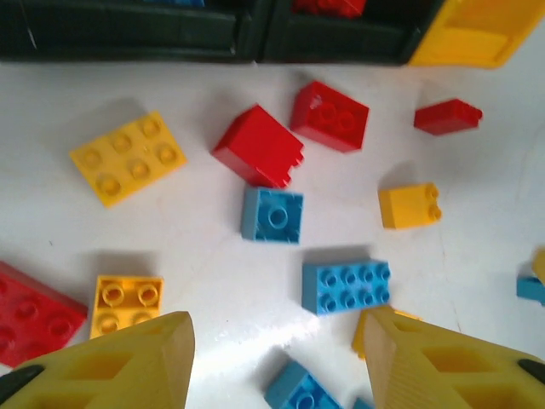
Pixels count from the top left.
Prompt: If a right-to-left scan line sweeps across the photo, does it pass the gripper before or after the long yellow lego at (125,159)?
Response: Before

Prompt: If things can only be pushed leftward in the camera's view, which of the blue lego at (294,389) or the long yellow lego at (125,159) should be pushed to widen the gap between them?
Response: The long yellow lego

